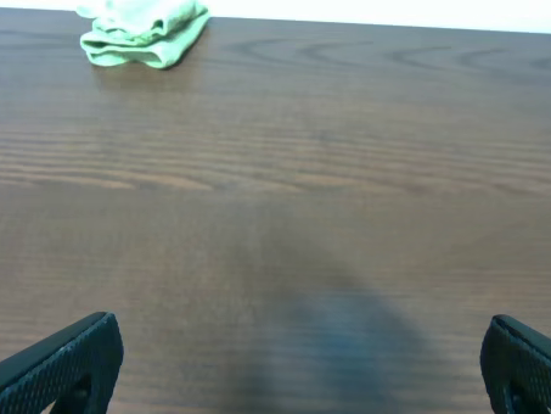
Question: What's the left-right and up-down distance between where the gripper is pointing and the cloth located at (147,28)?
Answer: About 165 mm to the left and 47 mm up.

